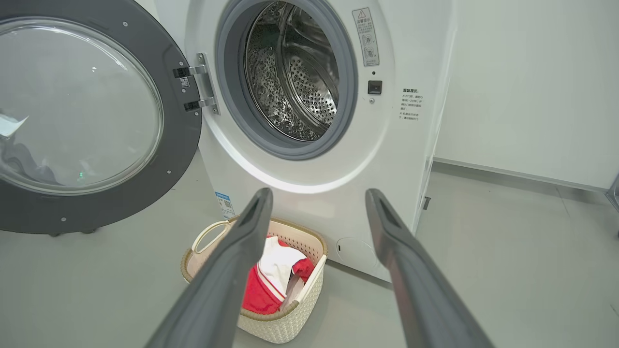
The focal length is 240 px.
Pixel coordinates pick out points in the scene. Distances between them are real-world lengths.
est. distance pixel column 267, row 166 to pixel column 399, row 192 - 326 mm
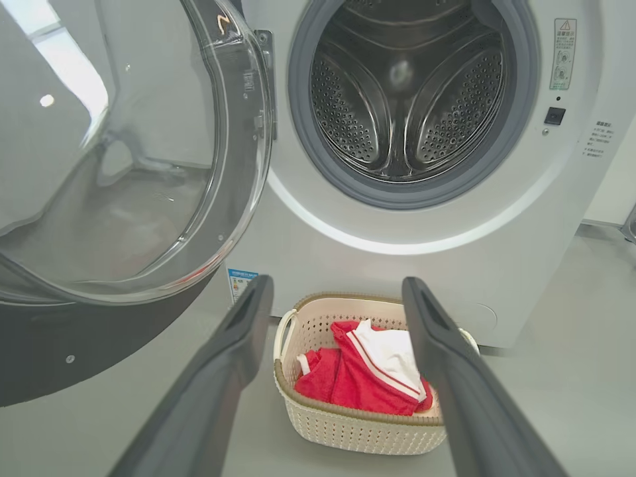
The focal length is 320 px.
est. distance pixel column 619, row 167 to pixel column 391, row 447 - 1136 mm
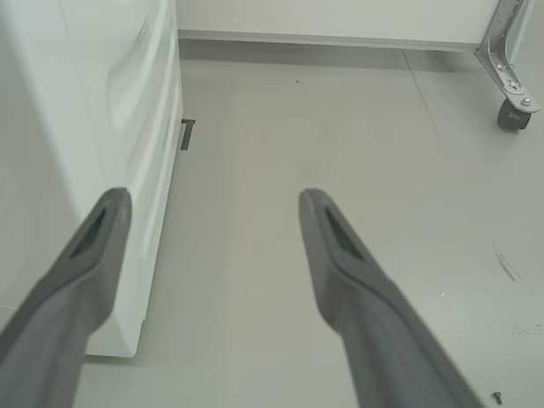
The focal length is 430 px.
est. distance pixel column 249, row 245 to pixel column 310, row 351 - 167 mm
